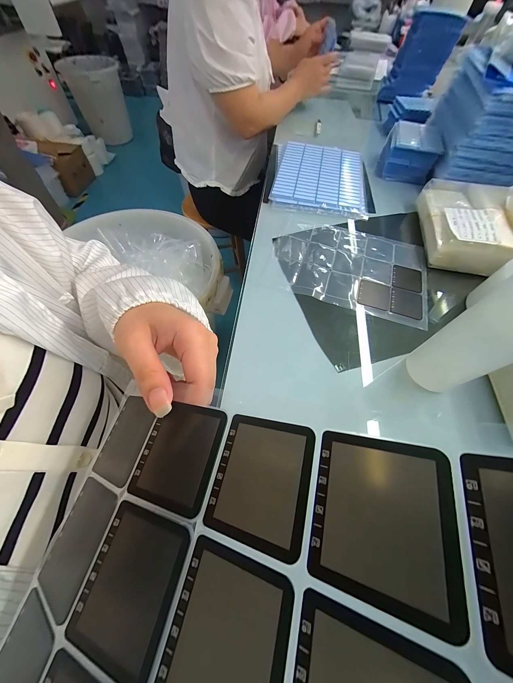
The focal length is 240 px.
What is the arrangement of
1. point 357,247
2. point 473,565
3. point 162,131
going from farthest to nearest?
1. point 162,131
2. point 357,247
3. point 473,565

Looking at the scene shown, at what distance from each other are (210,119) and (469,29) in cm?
152.3

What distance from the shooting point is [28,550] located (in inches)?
7.20

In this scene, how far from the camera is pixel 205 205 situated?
34.28 inches

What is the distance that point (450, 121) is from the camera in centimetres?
57.1

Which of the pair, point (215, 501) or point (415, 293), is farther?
point (415, 293)

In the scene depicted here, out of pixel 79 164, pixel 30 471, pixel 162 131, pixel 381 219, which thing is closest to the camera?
pixel 30 471

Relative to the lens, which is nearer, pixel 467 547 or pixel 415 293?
pixel 467 547

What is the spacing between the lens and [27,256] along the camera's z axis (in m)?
0.221

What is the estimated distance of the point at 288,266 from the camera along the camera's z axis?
42.8 cm

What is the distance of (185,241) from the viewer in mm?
784

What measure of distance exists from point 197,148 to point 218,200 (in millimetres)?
150

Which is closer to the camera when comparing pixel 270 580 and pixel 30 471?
pixel 270 580

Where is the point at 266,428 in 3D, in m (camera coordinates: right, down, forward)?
(0.006, 0.048, 0.133)

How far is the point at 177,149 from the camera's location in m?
0.770

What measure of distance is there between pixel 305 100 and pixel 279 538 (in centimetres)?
104.5

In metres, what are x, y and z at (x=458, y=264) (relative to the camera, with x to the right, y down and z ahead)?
(0.351, -0.134, 0.413)

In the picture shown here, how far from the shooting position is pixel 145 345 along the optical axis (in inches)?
6.68

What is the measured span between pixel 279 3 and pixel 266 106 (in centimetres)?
113.2

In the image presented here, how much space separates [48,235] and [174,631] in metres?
0.312

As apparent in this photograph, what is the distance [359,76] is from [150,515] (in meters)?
1.443

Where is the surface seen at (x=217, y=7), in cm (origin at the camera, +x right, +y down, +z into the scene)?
(-7.8, -66.1, 47.2)

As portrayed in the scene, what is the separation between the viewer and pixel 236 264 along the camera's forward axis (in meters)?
1.410
